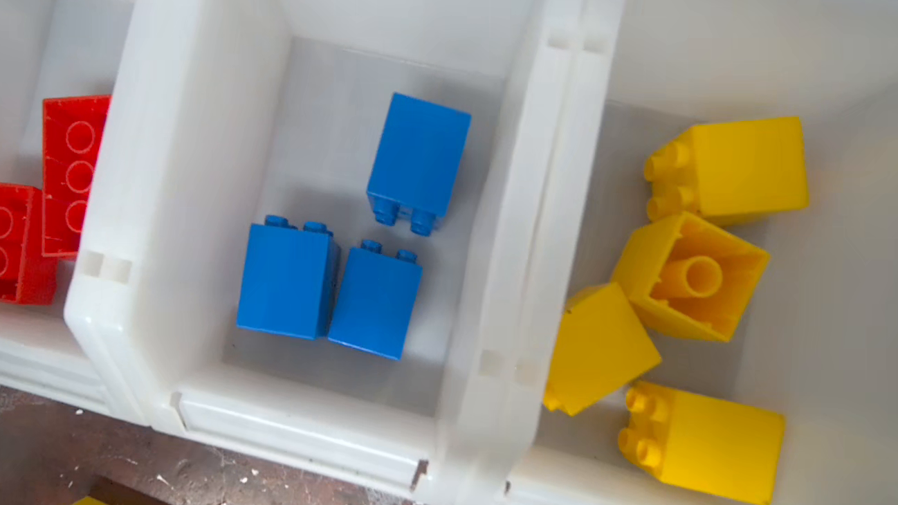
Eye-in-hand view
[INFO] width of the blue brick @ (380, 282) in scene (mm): 31
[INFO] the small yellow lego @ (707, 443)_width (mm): 32
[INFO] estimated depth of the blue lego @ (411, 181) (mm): 179
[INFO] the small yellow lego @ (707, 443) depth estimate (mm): 168
